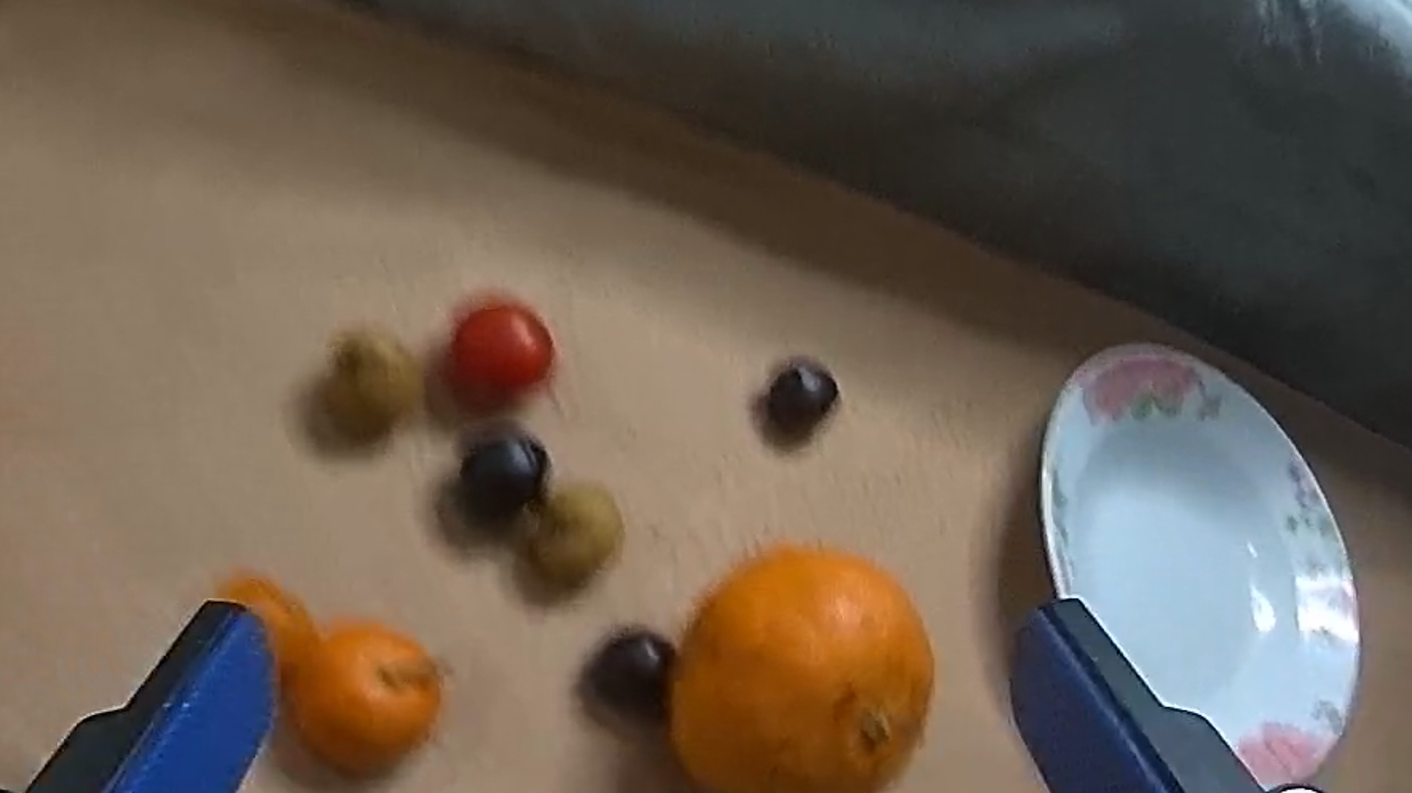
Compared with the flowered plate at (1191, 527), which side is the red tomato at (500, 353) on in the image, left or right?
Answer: left
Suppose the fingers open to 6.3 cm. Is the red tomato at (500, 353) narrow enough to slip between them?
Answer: yes
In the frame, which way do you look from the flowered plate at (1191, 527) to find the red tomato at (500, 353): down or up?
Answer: up
